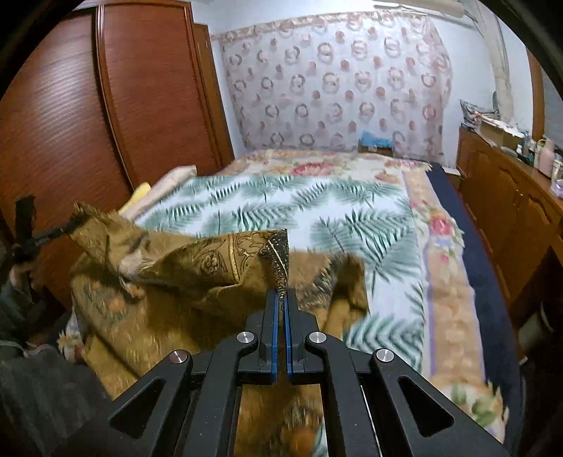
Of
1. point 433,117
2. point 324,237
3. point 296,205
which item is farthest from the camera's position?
point 433,117

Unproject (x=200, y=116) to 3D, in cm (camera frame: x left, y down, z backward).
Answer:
(54.6, -81.8, -121.4)

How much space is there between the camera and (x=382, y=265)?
241 mm

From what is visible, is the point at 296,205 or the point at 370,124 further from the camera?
the point at 370,124

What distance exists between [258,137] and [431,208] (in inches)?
77.69

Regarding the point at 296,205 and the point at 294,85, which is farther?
the point at 294,85

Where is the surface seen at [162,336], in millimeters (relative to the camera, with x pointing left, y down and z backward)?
(132, 108, -195)

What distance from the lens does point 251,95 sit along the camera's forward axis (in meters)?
1.92

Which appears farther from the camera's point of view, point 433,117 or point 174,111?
point 433,117

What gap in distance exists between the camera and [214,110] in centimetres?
136.3

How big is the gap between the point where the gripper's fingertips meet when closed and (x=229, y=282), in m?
0.04

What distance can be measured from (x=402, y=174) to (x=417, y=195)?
0.820 ft

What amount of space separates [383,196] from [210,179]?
43.3 cm

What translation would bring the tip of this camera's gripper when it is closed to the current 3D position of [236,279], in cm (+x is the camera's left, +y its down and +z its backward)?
(2.9, -1.2, -0.1)

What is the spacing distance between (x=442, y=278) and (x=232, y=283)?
62.4cm

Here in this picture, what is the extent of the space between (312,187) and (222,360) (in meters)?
0.39

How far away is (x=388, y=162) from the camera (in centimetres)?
119.5

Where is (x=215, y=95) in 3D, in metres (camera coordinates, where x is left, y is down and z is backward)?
(0.653, -1.413, -1.724)

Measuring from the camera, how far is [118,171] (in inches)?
31.84

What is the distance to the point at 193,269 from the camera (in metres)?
0.15

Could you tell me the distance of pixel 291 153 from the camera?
1.50 m

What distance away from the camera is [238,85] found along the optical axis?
6.132 ft

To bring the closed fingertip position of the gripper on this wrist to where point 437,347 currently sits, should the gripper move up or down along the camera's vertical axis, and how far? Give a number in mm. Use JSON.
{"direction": "down", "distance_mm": 213}

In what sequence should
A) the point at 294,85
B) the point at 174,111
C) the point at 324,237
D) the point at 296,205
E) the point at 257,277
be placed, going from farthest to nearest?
the point at 294,85 → the point at 174,111 → the point at 296,205 → the point at 324,237 → the point at 257,277

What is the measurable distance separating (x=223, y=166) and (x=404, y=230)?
59.77 inches

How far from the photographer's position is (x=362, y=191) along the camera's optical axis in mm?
384

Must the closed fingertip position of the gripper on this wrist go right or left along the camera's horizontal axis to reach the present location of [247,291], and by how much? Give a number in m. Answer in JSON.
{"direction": "left", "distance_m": 0.022}
